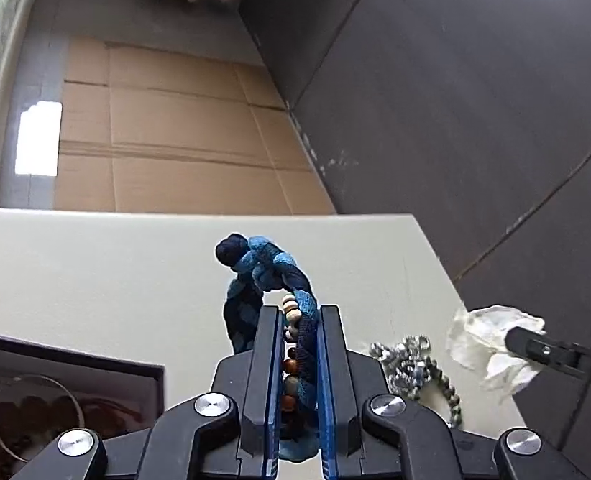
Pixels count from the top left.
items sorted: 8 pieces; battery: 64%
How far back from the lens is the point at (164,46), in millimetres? Roughly 1275 millimetres
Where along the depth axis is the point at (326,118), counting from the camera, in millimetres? Roughly 1182 millimetres
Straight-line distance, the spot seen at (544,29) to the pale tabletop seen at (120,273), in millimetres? Roughly 778 millimetres
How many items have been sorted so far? 8 pieces
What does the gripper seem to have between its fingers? It appears to be gripping a blue braided cord bracelet with beads.
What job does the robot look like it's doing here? It seems to be picking up or moving jewellery on a table, perhaps to sort or put it away.
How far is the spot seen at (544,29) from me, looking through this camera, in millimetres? Roughly 638 millimetres
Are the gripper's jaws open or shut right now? The jaws are nearly closed, with only a narrow gap between them.
